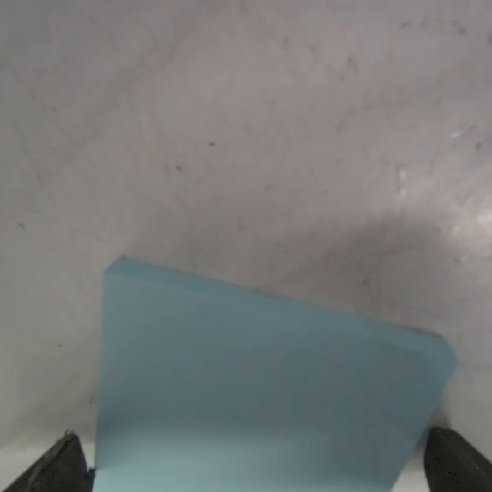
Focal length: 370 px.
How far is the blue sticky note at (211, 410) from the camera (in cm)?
9.0
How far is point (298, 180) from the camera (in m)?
0.068
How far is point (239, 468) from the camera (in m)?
0.096
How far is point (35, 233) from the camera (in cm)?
7.6
